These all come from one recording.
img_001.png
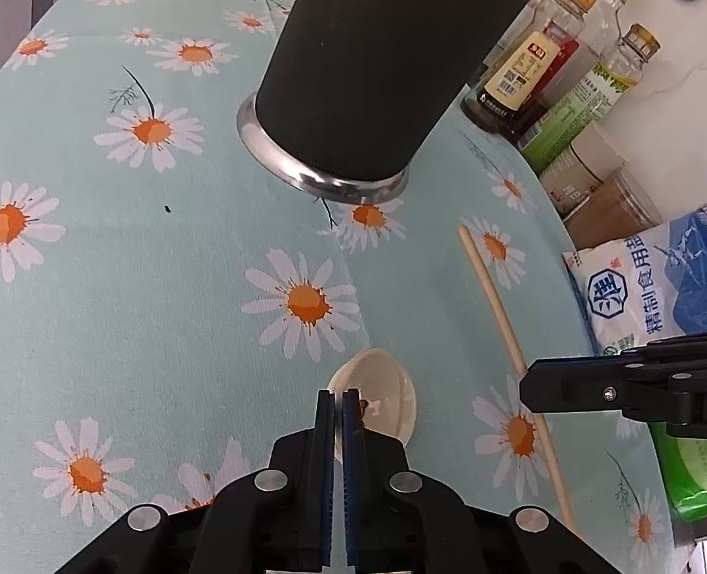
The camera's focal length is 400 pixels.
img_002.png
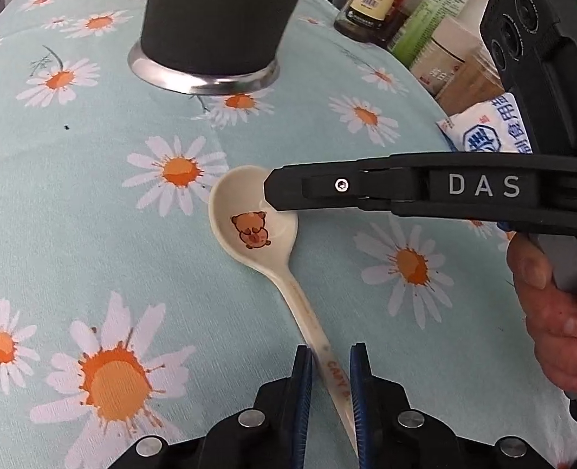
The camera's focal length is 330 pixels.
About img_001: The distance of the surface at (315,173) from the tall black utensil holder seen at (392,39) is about 8.8 cm.
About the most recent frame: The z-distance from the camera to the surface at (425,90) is 31.6 cm.
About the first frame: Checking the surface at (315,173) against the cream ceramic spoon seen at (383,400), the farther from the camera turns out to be the surface at (315,173).
